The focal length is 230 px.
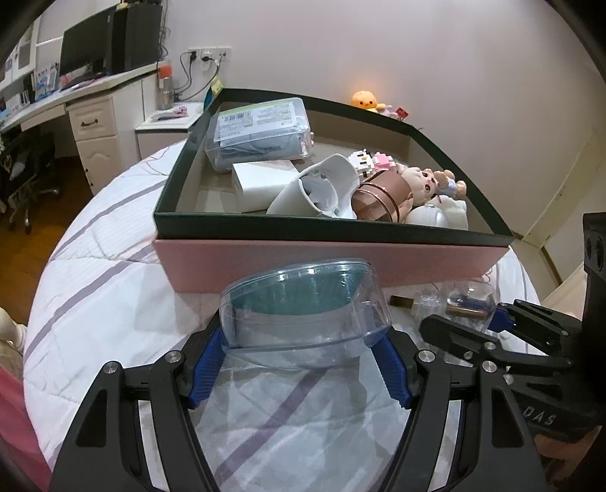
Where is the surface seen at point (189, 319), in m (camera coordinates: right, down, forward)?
(-0.058, 0.038, 0.113)

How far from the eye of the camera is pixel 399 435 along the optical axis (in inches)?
3.47

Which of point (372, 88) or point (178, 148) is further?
point (372, 88)

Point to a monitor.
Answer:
[87, 53]

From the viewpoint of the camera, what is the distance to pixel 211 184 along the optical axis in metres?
0.182

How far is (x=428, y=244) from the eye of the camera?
0.407ft

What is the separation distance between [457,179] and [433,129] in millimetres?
1390

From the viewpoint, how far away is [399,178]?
0.163 m

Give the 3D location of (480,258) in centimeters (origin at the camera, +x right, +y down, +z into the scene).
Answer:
(15.4, 0.8, 15.2)

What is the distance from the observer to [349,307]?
80 mm

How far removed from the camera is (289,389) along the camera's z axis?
10.0cm

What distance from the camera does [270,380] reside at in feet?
0.335

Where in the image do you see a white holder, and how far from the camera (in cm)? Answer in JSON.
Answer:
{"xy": [322, 189], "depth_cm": 14.2}

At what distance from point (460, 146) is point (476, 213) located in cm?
159.5

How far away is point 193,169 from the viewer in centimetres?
14.4

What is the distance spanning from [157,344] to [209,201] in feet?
0.365

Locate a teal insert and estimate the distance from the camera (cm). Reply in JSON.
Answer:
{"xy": [307, 310], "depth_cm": 7.7}

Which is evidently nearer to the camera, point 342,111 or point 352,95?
point 342,111

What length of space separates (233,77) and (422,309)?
1.355 metres

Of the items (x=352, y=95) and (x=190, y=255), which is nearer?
(x=190, y=255)
